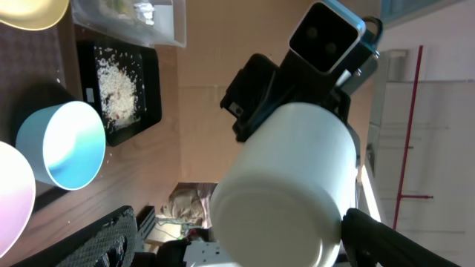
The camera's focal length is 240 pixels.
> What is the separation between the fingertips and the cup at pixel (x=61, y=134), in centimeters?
My estimate: 36.5 centimeters.
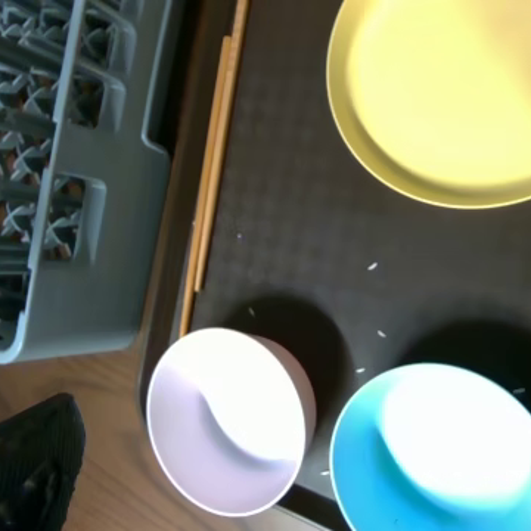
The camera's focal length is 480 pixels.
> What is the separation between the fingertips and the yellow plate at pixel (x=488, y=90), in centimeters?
My estimate: 26.1 centimeters.
